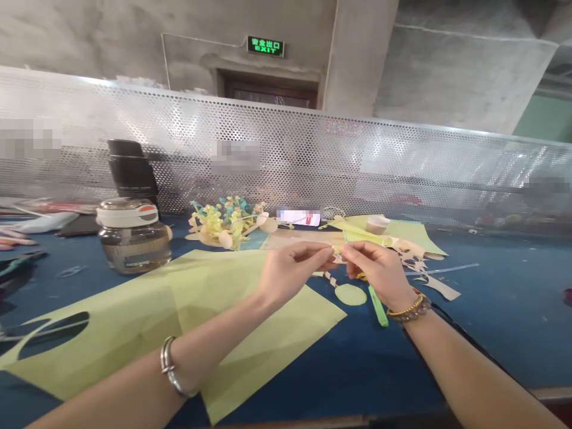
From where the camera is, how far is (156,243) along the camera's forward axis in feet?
1.397

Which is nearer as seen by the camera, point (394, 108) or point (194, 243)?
point (194, 243)

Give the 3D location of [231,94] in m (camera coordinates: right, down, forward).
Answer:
(-0.515, -1.579, 1.991)

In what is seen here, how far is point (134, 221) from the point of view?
1.265ft

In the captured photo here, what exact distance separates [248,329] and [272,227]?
15.70 inches

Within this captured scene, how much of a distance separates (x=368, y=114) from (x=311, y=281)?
2.028m

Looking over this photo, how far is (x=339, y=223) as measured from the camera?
2.110ft

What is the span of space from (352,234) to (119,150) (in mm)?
716

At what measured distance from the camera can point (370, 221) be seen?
0.554m

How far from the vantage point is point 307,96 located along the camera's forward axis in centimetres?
187.6

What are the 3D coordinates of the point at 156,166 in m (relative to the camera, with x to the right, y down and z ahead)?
(-0.399, -0.201, 0.688)

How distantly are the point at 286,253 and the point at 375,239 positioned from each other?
0.372 meters

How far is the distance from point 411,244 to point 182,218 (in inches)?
28.92

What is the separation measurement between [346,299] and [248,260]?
201 mm

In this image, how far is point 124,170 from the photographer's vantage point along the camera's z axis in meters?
0.624

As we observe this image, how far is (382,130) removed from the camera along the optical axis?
577mm

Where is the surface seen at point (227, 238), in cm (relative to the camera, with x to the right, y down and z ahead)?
(-13.7, 7.7, 50.0)

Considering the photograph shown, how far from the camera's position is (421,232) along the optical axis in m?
0.592

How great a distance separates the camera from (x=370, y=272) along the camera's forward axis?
0.218 meters
